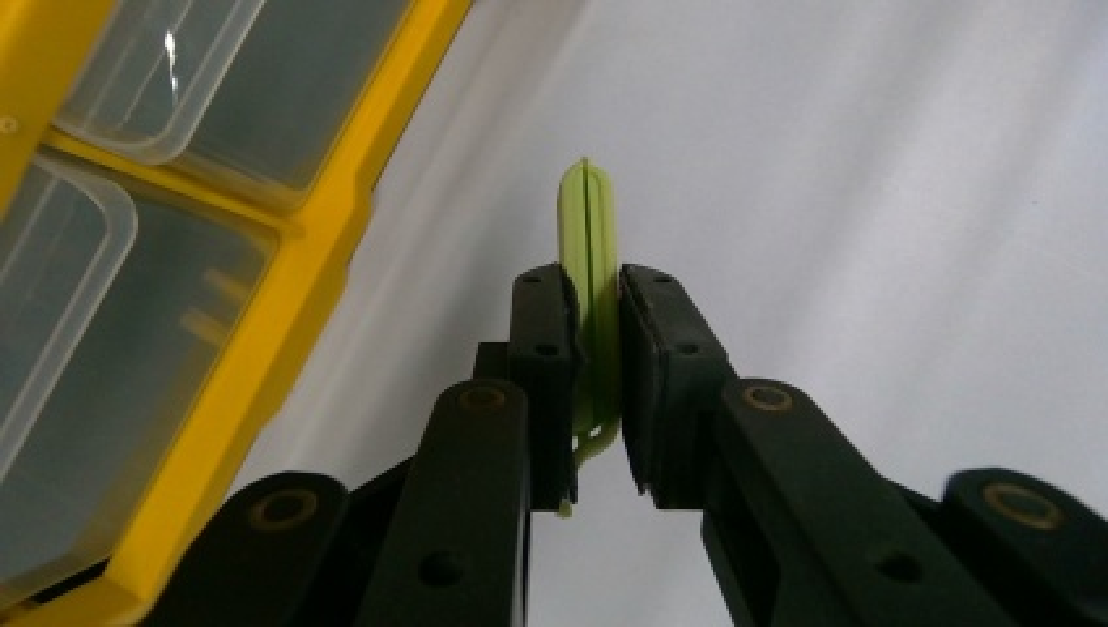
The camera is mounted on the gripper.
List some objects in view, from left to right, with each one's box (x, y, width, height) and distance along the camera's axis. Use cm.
1. yellow storage organizer: [0, 0, 468, 624], 12.4 cm
2. clear plastic bin: [0, 172, 272, 434], 14.5 cm
3. clear plastic bin: [0, 157, 136, 324], 9.6 cm
4. clear plastic bin: [57, 0, 353, 209], 13.8 cm

